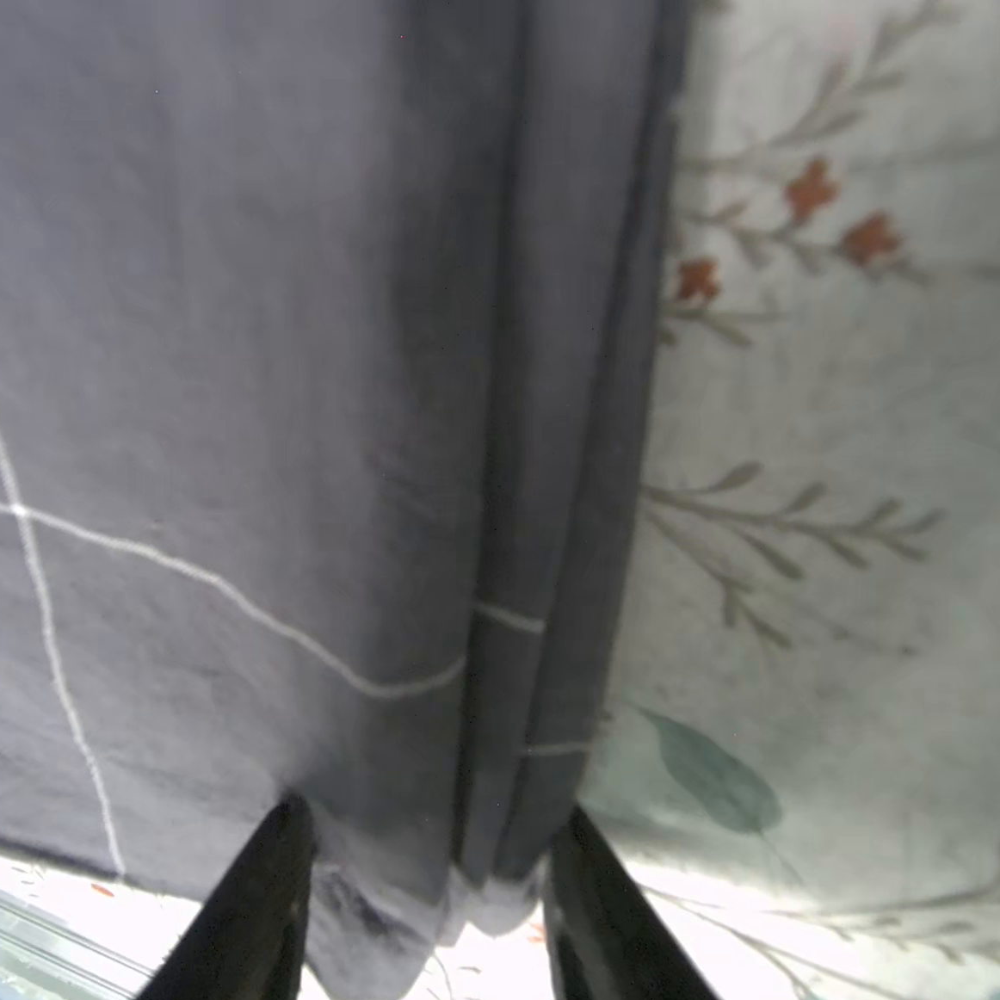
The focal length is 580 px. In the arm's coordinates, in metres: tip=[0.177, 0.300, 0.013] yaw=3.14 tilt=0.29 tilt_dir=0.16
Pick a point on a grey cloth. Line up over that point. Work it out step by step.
Grey cloth: pixel (143, 317)
Where the gripper would land: (438, 836)
Offset right in the picture ≈ -0.030 m
Offset up in the picture ≈ 0.077 m
Picture right, in the arm's axes = (cos(yaw), sin(yaw)) = (cos(3.14), sin(3.14)) = (-1.000, 0.002)
Picture up, in the arm's axes = (-sin(yaw), cos(yaw)) = (-0.002, -1.000)
Move = offset right · picture right + offset up · picture up = -0.030 · (-1.000, 0.002) + 0.077 · (-0.002, -1.000) = (0.030, -0.077) m
Goal = tip + move = (0.177, 0.300) + (0.030, -0.077) = (0.207, 0.223) m
Distance to move = √(0.030² + (-0.077)²) = 0.083 m
Lined up to begin with (within 0.02 m)? 0.083 ≥ 0.02, so no
